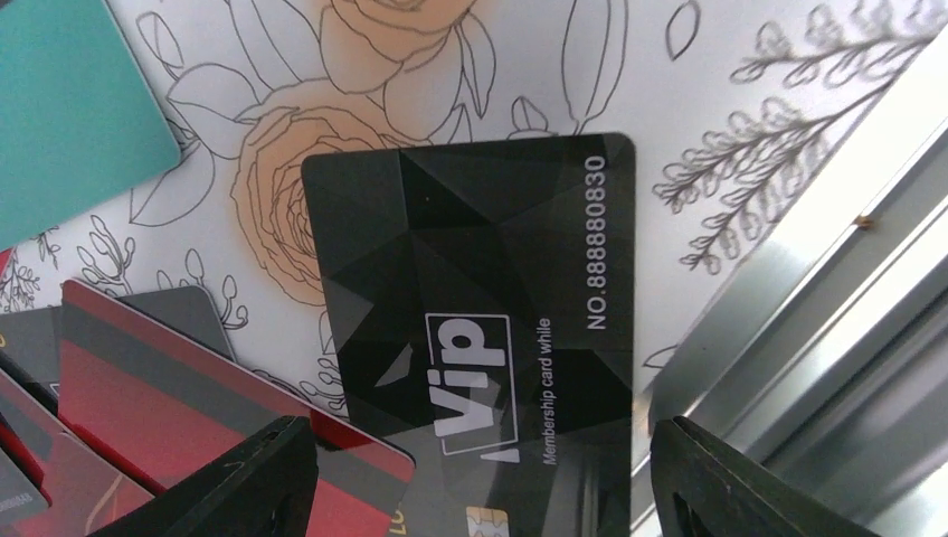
<question>Cropping away the lower part of the picture bit by bit, which of the thin credit card at (179,307) or the red VIP card at (162,405) is the last to remain?
Options: the thin credit card | the red VIP card</question>
<answer>the thin credit card</answer>
<question>In a Cartesian frame with y pointing up over the image, would subtracting the y of the thin credit card at (179,307) from the y of the teal card at (87,140) give a negative or positive number?
Options: negative | positive</question>
<answer>positive</answer>
